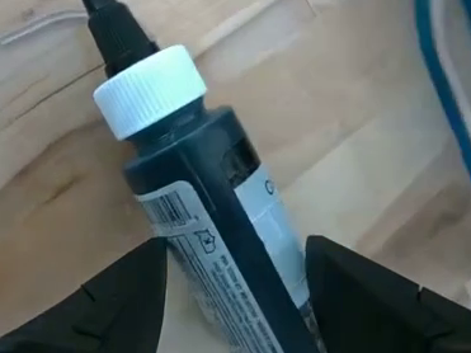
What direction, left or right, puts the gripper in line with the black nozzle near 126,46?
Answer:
left
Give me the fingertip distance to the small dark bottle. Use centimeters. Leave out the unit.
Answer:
2.7
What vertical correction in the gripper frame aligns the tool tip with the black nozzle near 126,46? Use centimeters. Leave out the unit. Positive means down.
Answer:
-5.1
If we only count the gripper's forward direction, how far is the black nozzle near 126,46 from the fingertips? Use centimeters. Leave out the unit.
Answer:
1.0
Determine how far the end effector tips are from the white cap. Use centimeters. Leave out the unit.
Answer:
4.8
